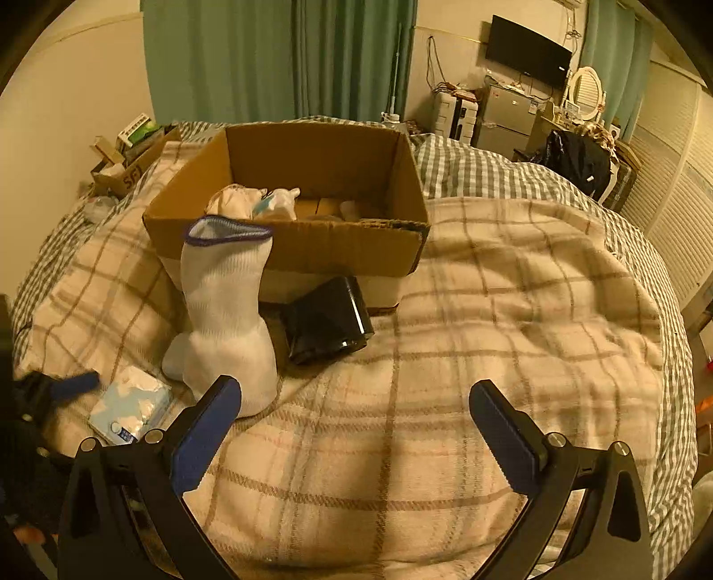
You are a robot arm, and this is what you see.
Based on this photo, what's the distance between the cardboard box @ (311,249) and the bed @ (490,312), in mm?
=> 165
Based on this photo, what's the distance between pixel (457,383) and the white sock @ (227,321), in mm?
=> 145
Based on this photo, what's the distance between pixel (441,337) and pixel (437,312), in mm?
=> 40
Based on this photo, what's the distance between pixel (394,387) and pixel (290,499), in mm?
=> 94
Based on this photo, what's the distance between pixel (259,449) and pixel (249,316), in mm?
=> 79
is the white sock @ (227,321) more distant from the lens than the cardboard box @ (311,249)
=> no
